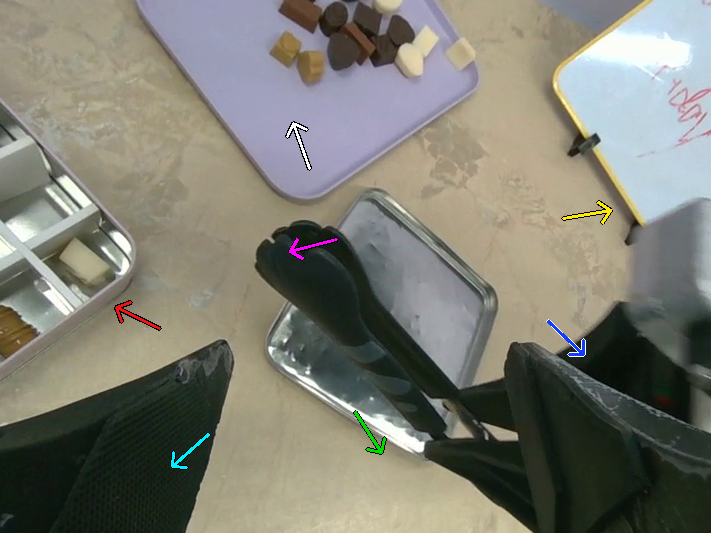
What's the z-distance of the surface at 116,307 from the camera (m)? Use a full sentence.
The estimated depth of the surface at 116,307 from the camera is 0.336 m.
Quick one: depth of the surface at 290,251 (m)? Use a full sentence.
Along the camera's viewing axis, the surface at 290,251 is 0.177 m out.
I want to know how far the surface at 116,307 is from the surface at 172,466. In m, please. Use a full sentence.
A string stretched from the surface at 116,307 to the surface at 172,466 would measure 0.252 m.
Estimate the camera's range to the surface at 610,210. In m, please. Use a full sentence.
The surface at 610,210 sits 0.625 m from the camera.
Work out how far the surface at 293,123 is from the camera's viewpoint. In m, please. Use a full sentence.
From where the picture was taken, the surface at 293,123 is about 0.427 m away.
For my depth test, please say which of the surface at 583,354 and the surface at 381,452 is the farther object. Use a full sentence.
As for the surface at 583,354 and the surface at 381,452, the farther away is the surface at 381,452.
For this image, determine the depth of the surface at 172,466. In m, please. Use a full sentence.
The distance from the camera to the surface at 172,466 is 0.114 m.
